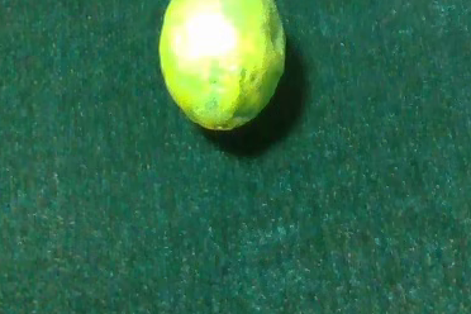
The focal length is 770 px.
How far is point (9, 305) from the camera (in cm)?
35.6
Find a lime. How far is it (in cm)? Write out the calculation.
Position in the image: (222, 44)
Edges: (160, 49), (284, 49)
Apparent size = 284 - 160 = 124 px
Actual size ≈ 6.1 cm
Depth = focal length × actual size / apparent size = 770 × 6.1 / 124 = 37.9 cm
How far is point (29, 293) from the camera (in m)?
0.359
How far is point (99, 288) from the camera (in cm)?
36.0
